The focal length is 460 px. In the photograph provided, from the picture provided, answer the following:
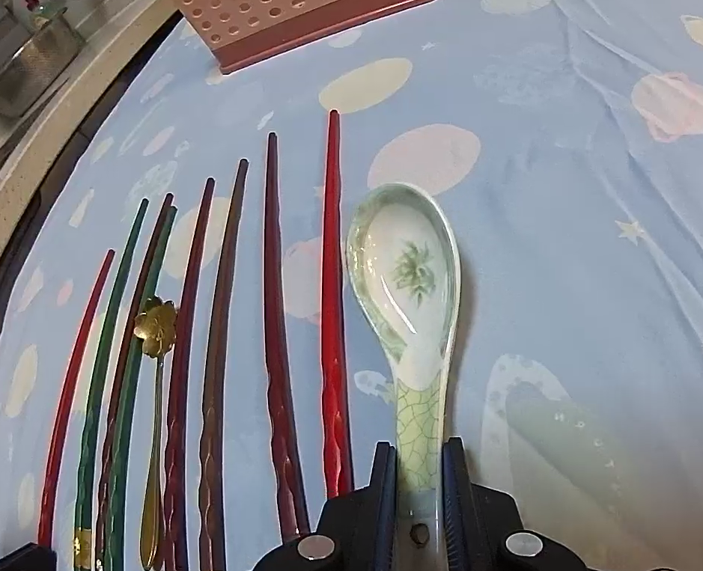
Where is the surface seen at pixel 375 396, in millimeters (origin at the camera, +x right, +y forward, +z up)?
(7, 139, -34)

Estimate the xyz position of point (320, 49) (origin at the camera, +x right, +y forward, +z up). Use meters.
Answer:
(-0.026, 0.291, 0.162)

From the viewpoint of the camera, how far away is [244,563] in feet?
0.422

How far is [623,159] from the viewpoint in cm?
14.3

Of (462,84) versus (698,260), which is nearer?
(698,260)

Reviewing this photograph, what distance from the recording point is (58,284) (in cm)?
29.5

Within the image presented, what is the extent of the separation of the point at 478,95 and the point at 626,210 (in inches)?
3.61

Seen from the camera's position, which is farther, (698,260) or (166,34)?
(166,34)

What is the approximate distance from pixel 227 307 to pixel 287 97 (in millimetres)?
146

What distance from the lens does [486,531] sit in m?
0.072

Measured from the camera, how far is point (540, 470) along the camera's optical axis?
0.106 metres

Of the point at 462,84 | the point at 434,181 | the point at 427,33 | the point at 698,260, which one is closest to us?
the point at 698,260

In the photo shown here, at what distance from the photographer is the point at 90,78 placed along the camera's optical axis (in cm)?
47.9

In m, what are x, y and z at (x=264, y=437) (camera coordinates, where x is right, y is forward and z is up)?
(-0.030, 0.149, -0.050)

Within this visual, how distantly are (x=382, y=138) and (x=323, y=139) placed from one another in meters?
0.034

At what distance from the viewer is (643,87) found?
156mm

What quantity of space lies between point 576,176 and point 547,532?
0.117 metres

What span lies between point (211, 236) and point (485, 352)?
14.9cm

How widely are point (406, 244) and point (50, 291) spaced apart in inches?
11.29

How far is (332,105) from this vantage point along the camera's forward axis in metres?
0.237

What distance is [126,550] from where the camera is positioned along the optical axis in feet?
0.500

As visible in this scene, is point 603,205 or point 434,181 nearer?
point 603,205

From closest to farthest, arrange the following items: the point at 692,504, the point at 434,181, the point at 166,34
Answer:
the point at 692,504
the point at 434,181
the point at 166,34
